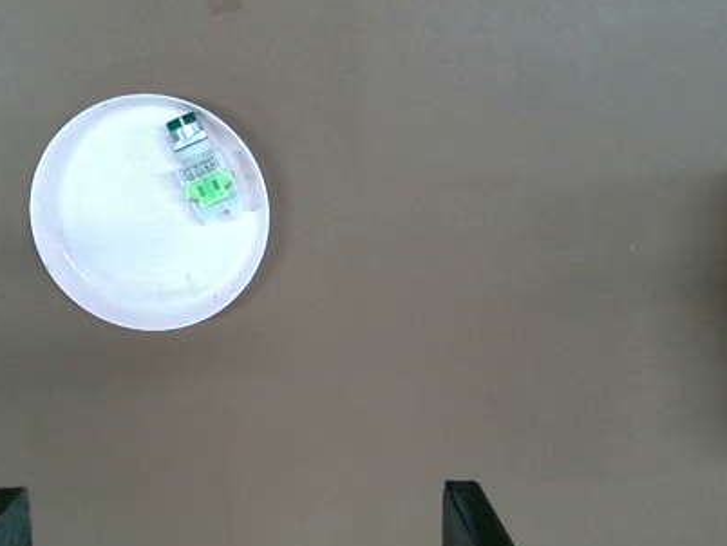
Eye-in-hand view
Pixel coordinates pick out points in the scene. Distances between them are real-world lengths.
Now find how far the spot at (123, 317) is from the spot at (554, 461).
38.4 centimeters
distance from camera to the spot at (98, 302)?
54.5 centimeters
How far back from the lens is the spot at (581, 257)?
58.7 centimeters
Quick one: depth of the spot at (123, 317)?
54.9 centimeters
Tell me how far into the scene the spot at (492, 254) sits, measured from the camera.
57.8 centimeters
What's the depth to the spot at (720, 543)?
66.5 centimeters
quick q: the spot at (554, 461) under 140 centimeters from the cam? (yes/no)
yes
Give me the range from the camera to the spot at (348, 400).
59.6 centimeters
